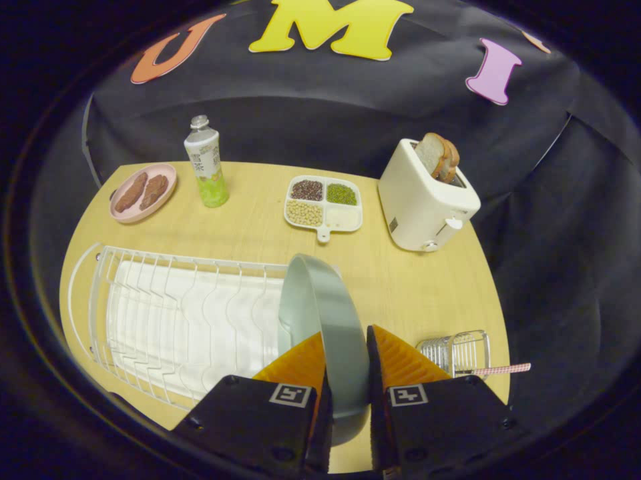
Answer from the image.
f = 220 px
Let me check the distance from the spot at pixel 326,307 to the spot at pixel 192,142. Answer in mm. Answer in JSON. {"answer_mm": 351}
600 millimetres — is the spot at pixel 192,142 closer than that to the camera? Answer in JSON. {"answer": true}
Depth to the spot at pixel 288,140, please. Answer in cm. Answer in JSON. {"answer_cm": 52.2}
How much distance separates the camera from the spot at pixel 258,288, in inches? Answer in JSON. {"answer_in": 12.9}
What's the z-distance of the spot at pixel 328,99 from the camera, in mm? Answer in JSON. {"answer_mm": 416}
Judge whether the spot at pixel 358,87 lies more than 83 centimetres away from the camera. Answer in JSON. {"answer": false}
